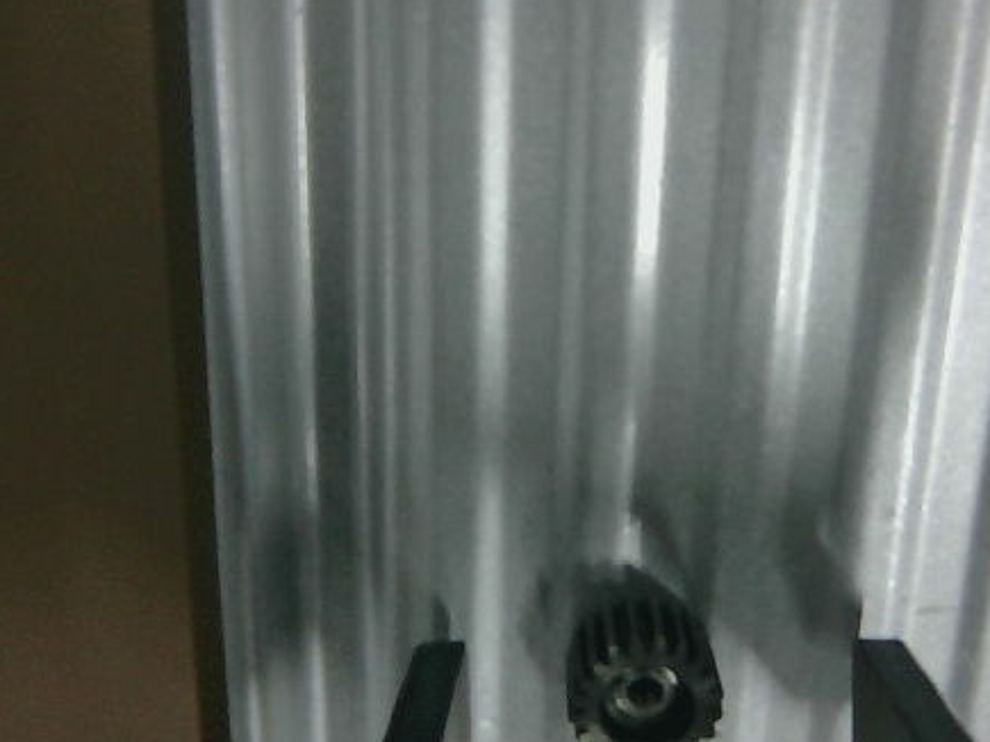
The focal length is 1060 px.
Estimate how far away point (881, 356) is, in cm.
14.4
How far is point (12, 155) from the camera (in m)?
0.138
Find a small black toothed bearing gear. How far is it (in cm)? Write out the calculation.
Position in the image: (645, 690)
Edge pixels: (567, 669), (715, 669)
Size in the image = 715 - 567 = 148 px
Physical size: about 2.0 cm
Depth = focal length * physical size / size in the image = 1060 * 2.0 / 148 = 14.3 cm
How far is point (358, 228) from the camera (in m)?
0.139
